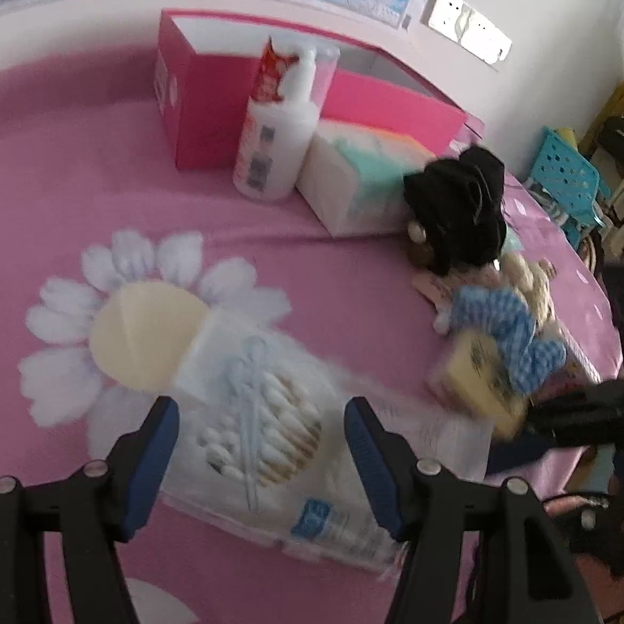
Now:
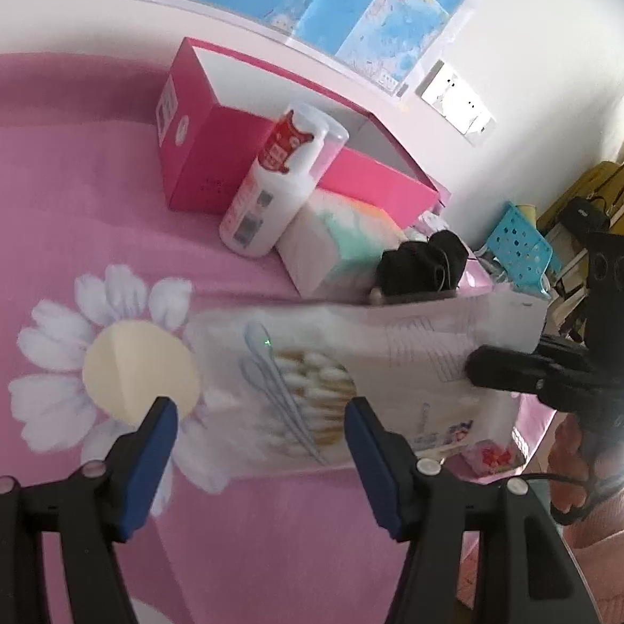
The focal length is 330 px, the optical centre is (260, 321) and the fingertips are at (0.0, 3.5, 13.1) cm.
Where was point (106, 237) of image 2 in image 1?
[111, 206]
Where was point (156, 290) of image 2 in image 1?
[165, 248]
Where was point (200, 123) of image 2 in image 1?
[184, 76]
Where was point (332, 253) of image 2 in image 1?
[352, 178]
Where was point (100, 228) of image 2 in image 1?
[105, 199]
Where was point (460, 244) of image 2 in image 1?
[492, 156]
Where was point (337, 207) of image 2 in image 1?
[352, 133]
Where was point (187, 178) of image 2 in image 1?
[186, 134]
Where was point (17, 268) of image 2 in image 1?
[25, 254]
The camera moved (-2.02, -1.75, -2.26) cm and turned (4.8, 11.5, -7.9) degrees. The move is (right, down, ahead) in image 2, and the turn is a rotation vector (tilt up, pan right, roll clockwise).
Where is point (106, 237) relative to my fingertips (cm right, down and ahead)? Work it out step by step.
In image 1: (111, 206)
Lens distortion: significant, but it mostly cancels in the depth
Without the rotation = (111, 206) rotated by (-4.8, -11.5, 7.9) degrees = (46, 199)
Shift in x = 46 - 106 = -60 px
Pixels from centre = 46 - 260 = -214 px
Depth = (focal length * move right - pixels from centre * move ahead) / shift = (330 * (-2.02) - (-214) * (-2.26)) / (-60) = (-666.6 - 483.64) / (-60) = -1150.24 / (-60) = 19.2 cm
Right of the camera ~ -10.0 cm
Down from the camera ~ -5.4 cm
From the fingertips = (right, down, depth) - fingertips = (-10.0, -5.4, 19.2) - (0.0, 3.5, 13.1) = (-10.0, -8.9, 6.1) cm
Between the fingers? no
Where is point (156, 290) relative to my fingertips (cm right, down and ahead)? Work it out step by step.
In image 1: (165, 248)
Lens distortion: small
Without the rotation = (165, 248) rotated by (-4.8, -11.5, 7.9) degrees = (101, 254)
Shift in x = 101 - 156 = -55 px
Pixels from centre = 101 - 260 = -159 px
Depth = (focal length * move right - pixels from centre * move ahead) / shift = (330 * (-2.02) - (-159) * (-2.26)) / (-55) = (-666.6 - 359.34) / (-55) = -1025.94 / (-55) = 18.7 cm
Right of the camera ~ -6.1 cm
Down from the camera ~ -1.8 cm
From the fingertips = (right, down, depth) - fingertips = (-6.1, -1.8, 18.7) - (0.0, 3.5, 13.1) = (-6.1, -5.3, 5.6) cm
Between the fingers? no
